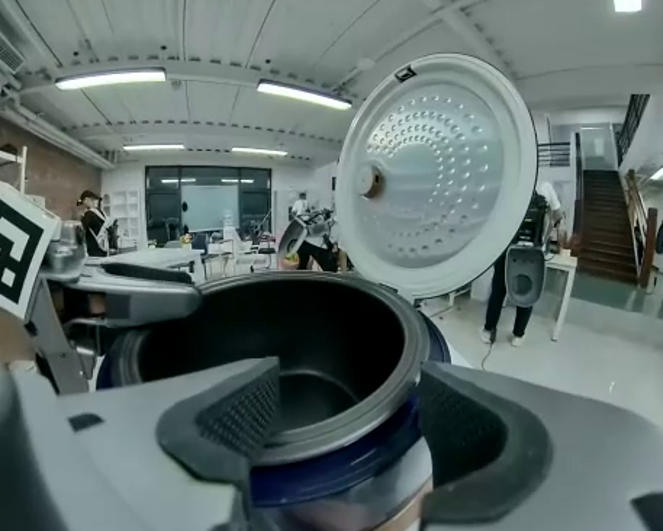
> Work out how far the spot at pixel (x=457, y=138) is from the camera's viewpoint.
It's roughly 16.5 cm from the lens.
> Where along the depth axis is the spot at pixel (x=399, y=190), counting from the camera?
Roughly 23.5 cm from the viewpoint.
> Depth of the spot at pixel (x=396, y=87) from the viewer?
Maybe 21.1 cm.
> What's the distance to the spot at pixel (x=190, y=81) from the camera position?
204.9 cm, roughly.
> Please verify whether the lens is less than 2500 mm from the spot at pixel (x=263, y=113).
No
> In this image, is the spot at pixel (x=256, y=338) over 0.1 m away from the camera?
Yes
